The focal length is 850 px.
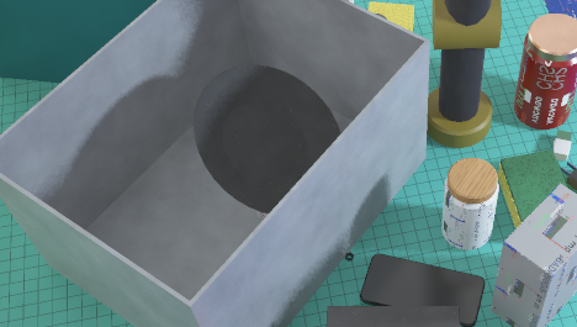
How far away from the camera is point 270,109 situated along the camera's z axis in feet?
3.452

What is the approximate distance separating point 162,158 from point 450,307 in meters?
0.459

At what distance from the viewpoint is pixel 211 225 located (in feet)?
3.597

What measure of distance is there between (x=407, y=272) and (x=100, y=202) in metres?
0.401

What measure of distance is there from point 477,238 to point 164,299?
39.3 cm

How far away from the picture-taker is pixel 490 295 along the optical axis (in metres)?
0.995

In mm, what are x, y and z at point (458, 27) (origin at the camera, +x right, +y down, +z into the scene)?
(193, -155, 969)

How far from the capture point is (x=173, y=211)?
43.91 inches

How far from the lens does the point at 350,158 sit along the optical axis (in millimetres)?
923

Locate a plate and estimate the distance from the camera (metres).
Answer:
(260, 132), 1.032 metres

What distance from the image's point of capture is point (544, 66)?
1.031 m

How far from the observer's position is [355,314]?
0.922 meters

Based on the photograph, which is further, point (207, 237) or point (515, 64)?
point (515, 64)

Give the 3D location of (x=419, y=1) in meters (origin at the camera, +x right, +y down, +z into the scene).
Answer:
(0.200, -0.246, 1.299)

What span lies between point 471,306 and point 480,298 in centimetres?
1.6

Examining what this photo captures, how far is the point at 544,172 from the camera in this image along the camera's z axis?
1.045 m
